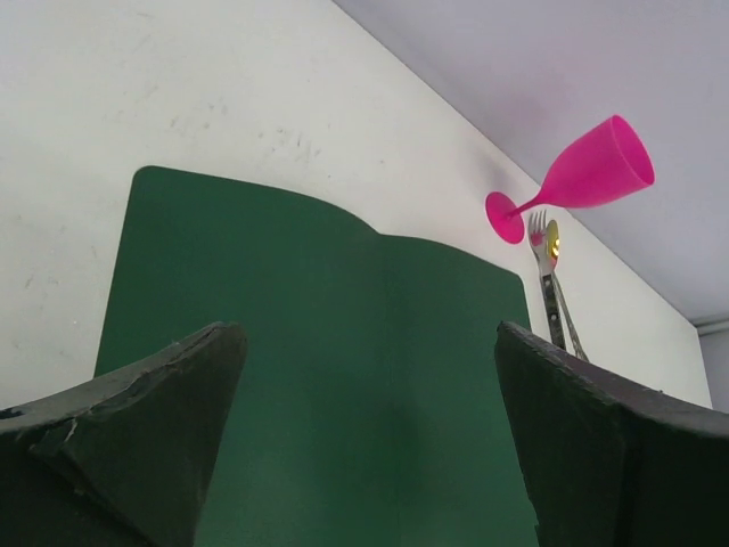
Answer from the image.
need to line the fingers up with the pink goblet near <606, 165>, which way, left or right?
right
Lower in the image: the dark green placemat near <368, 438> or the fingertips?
the dark green placemat near <368, 438>
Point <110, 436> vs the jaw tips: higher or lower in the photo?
lower
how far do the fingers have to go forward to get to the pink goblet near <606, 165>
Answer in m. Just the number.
0.290
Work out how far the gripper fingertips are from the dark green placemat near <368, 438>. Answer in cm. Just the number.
22.4
